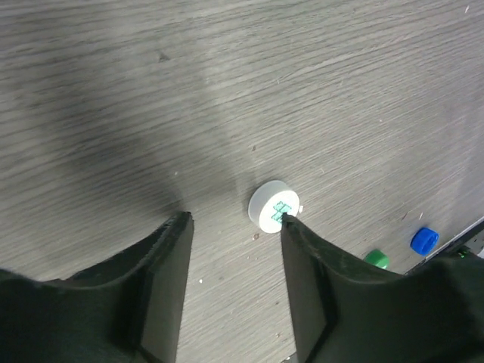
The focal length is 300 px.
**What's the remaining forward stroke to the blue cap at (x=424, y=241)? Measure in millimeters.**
73 mm

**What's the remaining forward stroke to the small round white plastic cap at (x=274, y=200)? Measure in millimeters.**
18 mm

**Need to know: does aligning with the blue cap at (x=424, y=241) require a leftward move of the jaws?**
no

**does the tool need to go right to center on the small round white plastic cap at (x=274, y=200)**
yes

